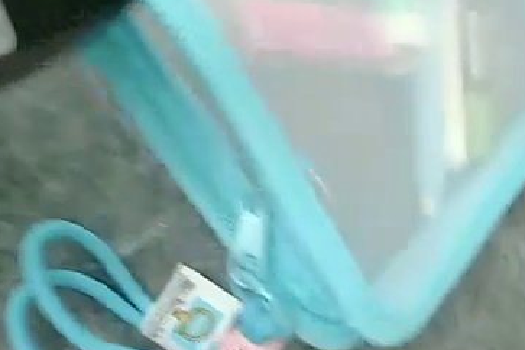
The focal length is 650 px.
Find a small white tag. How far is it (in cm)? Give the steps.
Position in the image: (188, 314)
Edge pixels: (159, 297), (223, 336)
Span in the image = √((223 - 159)² + (336 - 297)²) = 75 px
Physical span ≈ 2.8 cm
Depth = focal length × physical span / span in the image = 650 × 2.8 / 75 = 24.3 cm
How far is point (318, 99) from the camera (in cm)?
23.0
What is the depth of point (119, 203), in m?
0.237
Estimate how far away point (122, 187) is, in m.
0.238
